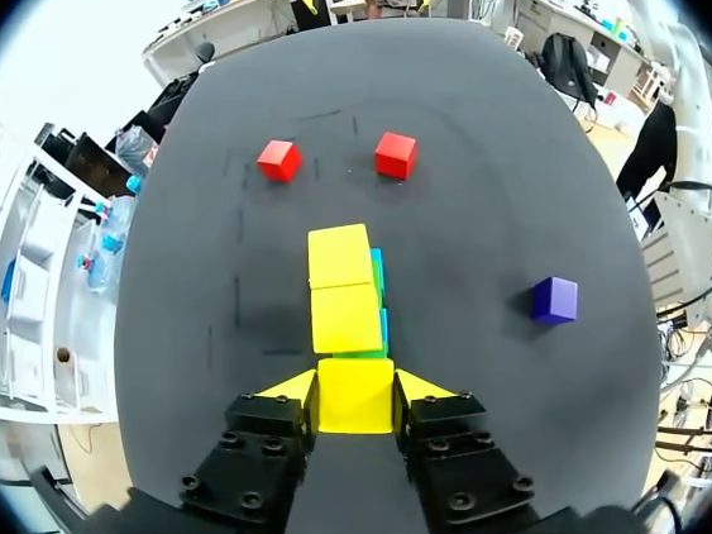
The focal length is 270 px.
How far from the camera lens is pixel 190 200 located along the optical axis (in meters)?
0.28

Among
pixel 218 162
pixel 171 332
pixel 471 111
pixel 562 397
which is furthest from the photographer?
pixel 218 162

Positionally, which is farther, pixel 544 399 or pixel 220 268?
pixel 220 268

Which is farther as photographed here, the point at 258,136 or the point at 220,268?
the point at 258,136

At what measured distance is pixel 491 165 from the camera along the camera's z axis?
238mm

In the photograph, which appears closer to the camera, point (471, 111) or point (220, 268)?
point (220, 268)

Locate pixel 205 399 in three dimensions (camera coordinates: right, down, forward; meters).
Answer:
(-0.142, 0.124, 0.199)

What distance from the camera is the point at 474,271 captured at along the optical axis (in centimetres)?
20.7

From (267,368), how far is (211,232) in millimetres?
157

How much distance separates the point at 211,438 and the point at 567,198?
438mm

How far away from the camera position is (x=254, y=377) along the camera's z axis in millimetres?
201

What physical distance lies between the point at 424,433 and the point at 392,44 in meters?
0.52

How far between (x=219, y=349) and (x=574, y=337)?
0.33 m

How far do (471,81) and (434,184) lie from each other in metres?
0.21

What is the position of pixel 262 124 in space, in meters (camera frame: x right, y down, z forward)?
(-0.124, -0.190, 0.303)

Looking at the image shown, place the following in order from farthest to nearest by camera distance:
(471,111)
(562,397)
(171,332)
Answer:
1. (471,111)
2. (171,332)
3. (562,397)

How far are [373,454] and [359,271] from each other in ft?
0.50

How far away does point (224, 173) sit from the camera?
28.2 cm

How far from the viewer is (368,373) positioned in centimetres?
10.8

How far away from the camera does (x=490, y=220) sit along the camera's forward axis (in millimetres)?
219

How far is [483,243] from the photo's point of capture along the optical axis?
0.700 feet

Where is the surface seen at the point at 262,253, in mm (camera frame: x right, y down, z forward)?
(-87, -13, 238)

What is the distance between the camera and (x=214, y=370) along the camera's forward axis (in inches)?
8.17
